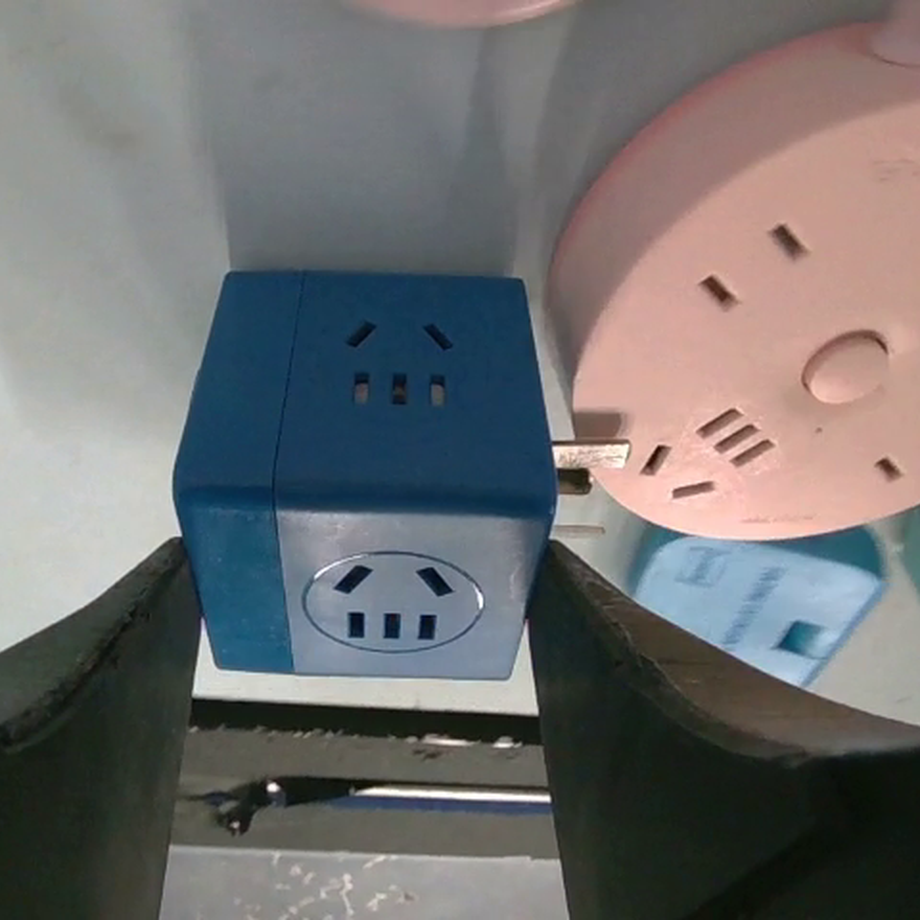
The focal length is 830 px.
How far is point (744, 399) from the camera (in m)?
0.155
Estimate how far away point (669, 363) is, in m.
0.148
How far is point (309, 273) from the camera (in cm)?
16.1
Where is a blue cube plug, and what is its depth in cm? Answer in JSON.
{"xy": [367, 470], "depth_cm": 12.6}
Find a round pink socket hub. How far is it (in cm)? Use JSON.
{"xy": [857, 273], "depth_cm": 13.5}
